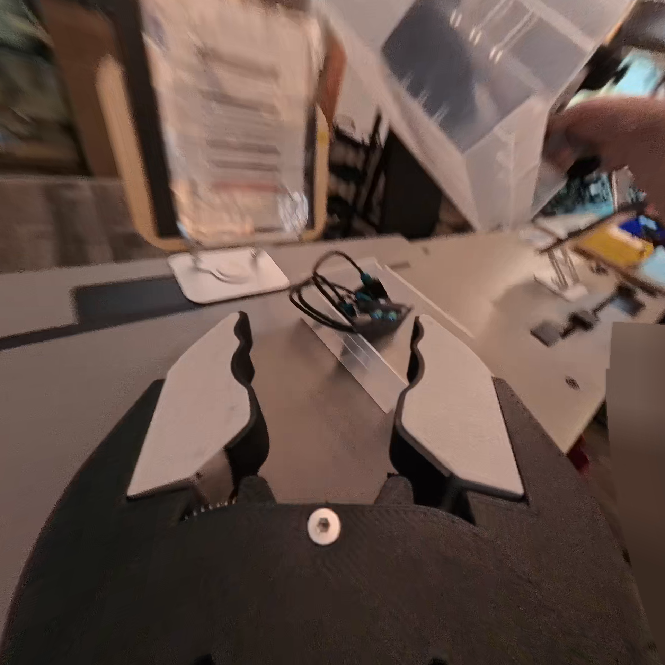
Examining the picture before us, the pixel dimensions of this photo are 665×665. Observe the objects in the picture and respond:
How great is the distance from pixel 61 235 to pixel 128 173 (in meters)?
1.84

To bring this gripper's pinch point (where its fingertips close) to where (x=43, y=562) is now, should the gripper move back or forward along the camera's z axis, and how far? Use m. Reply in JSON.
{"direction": "back", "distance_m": 0.095}

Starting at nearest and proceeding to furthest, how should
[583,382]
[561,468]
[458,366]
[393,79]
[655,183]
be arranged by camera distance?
[561,468]
[458,366]
[393,79]
[655,183]
[583,382]

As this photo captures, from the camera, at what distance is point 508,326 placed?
78.9 centimetres

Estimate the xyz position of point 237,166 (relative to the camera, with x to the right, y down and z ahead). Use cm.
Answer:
(-15.4, -27.0, 45.4)

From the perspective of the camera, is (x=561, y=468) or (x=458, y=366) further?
(x=458, y=366)

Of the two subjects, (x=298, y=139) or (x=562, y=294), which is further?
(x=562, y=294)

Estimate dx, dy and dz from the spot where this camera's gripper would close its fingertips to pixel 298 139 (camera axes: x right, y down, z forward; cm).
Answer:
(-6.0, -33.1, 34.7)

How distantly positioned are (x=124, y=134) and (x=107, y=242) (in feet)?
5.68

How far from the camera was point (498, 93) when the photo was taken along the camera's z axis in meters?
0.19

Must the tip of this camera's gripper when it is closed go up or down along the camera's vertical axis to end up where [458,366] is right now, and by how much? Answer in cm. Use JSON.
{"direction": "down", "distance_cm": 2.0}

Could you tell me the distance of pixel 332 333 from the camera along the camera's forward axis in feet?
1.80

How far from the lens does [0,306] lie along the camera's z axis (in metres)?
0.44

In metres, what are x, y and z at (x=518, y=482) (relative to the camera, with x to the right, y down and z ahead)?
(0.040, 0.032, 0.060)

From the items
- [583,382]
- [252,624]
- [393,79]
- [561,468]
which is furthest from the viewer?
[583,382]

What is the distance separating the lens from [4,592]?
24.8 cm

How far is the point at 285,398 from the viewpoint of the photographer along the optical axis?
17.80 inches

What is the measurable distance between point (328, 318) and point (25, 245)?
2022mm

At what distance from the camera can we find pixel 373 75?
0.852 ft

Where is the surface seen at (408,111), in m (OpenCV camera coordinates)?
(0.066, -0.190, 0.240)

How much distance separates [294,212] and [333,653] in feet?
1.90

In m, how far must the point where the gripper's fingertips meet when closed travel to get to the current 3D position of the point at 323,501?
0.32

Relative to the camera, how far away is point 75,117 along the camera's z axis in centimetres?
188.8

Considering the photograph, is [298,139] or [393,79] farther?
[298,139]

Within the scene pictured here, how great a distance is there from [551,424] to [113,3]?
917 mm

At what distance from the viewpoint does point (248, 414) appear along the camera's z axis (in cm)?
7.6

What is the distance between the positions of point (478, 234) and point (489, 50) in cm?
136.3
